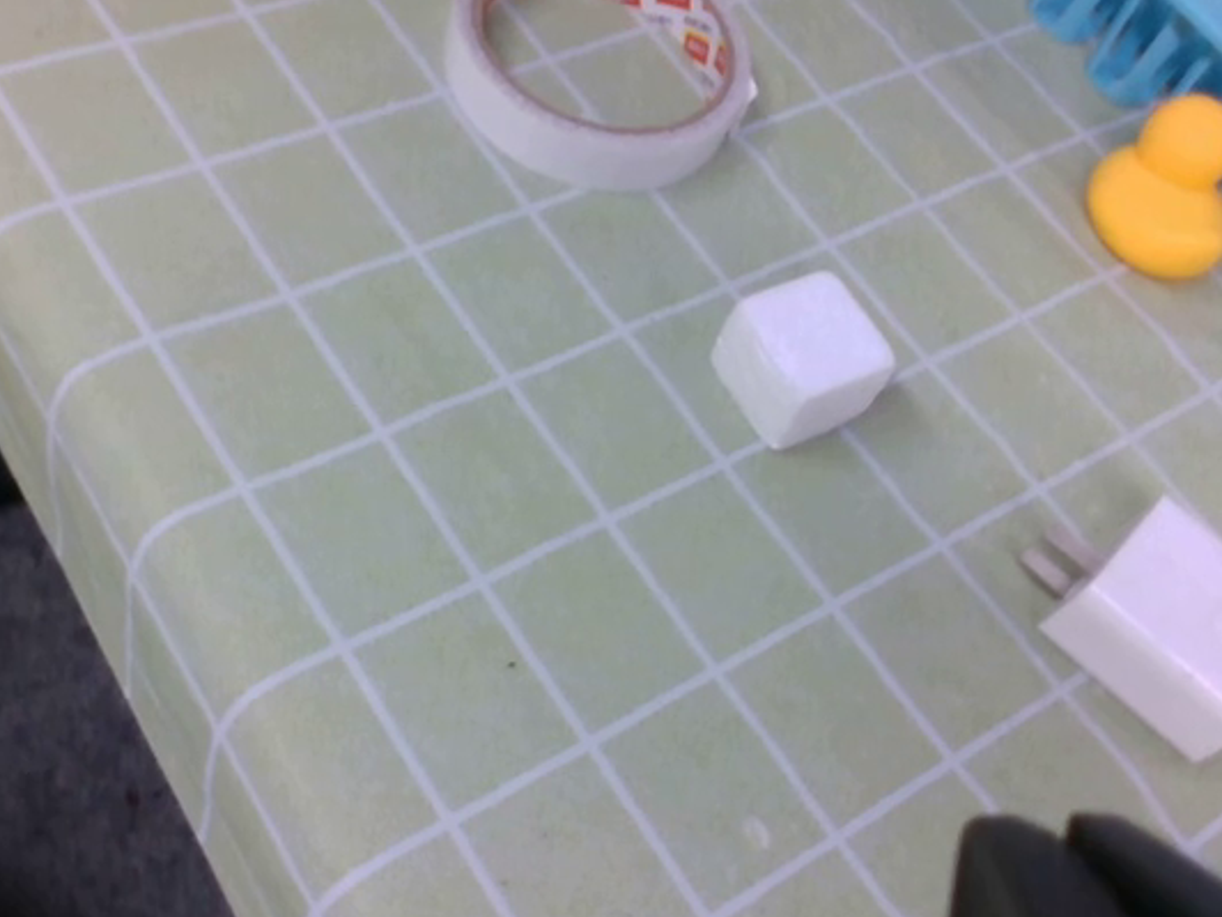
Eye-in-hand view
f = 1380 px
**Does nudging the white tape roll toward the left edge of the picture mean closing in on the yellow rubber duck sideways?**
no

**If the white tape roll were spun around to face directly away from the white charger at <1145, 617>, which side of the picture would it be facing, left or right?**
left

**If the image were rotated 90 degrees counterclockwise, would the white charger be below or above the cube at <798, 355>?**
above

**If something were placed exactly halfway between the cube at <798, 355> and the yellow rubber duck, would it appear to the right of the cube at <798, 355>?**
yes

